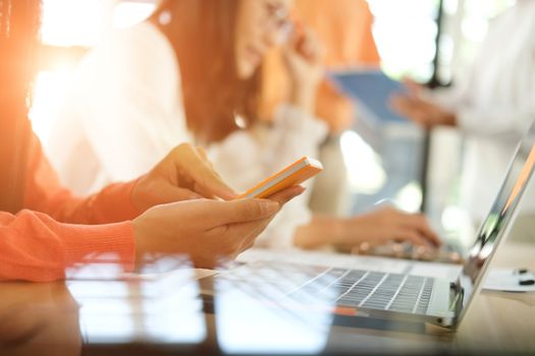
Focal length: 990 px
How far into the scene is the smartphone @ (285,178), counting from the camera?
About 1053 mm.
